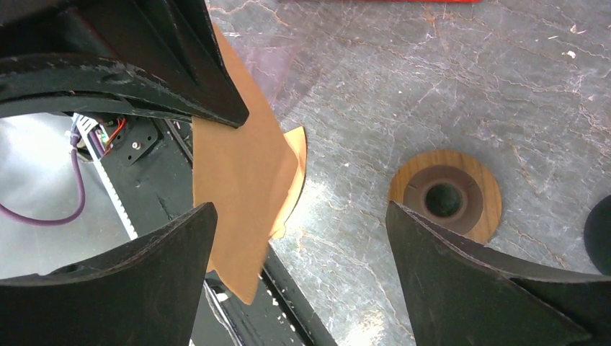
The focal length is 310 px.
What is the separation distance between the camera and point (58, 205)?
1.537 feet

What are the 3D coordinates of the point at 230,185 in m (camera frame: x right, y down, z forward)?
(-0.038, 0.006, 0.159)

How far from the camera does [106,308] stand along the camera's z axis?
0.07m

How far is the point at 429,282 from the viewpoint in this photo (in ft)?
0.32

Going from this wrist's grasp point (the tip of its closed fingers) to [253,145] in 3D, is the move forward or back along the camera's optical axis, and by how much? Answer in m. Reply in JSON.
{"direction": "forward", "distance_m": 0.029}

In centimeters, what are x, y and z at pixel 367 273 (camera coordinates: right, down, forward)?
(6.4, 10.1, 31.3)

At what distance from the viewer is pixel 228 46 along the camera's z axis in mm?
173

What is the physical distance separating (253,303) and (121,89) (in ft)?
0.96

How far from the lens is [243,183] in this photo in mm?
167

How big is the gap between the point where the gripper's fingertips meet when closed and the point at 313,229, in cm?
19.4

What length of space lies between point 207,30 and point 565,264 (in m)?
0.33

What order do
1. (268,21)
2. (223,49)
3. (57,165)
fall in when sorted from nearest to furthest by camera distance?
(223,49) → (268,21) → (57,165)

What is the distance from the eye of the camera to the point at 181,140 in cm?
42.2

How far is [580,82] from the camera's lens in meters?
0.28

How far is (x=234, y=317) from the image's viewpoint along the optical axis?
347mm

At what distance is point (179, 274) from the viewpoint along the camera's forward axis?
103 millimetres

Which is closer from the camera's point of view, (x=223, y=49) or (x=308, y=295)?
(x=223, y=49)

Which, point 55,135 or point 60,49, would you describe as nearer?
point 60,49

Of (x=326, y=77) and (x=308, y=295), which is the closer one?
(x=308, y=295)

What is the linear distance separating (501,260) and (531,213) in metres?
0.25

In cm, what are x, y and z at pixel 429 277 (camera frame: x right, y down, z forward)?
(4.0, 3.3, 9.8)

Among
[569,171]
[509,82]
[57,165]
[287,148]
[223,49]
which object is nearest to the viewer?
[223,49]

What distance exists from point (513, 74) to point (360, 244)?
8.88 inches

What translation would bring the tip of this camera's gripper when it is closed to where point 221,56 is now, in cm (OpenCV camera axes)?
(-3.9, -7.5, 0.3)

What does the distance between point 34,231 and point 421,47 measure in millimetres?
605

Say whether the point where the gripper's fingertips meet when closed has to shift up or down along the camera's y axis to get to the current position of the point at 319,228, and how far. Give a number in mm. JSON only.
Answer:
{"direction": "down", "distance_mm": 41}

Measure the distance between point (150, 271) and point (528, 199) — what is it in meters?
0.31
